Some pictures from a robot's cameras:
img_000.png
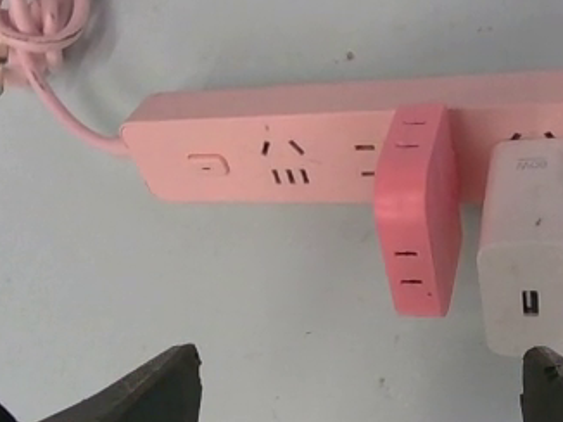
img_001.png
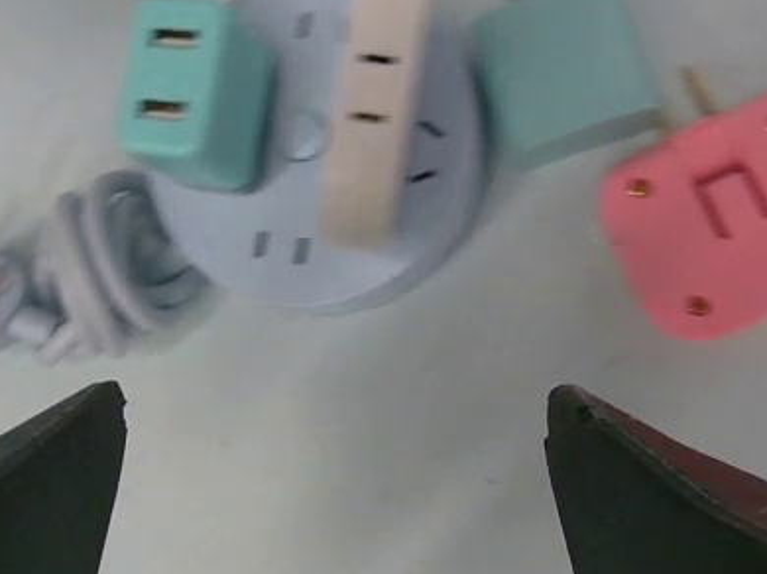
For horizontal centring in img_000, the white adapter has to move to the left.
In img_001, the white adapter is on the left.
